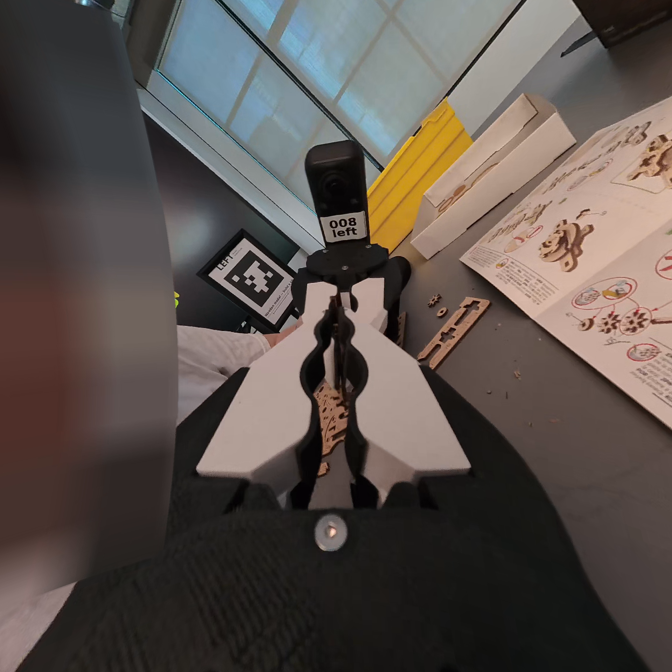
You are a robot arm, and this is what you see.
Query: Verify: the surface at (x=324, y=104) has smaller depth from the camera than the surface at (x=654, y=205). Write 1 for yes and 0 for no.
Result: 0
Query: How far is the surface at (x=270, y=93) from where the picture was taken?
Result: about 2.46 m
Query: Straight-line distance, the surface at (x=270, y=93) to the surface at (x=345, y=56)?
Result: about 0.69 m
Query: Which of the two, the surface at (x=627, y=68) or the surface at (x=442, y=375), is further from the camera?
Result: the surface at (x=627, y=68)
Query: Depth to the surface at (x=292, y=107), please.
Result: about 2.50 m
Query: distance from camera to the surface at (x=345, y=56)?
Result: about 2.29 m
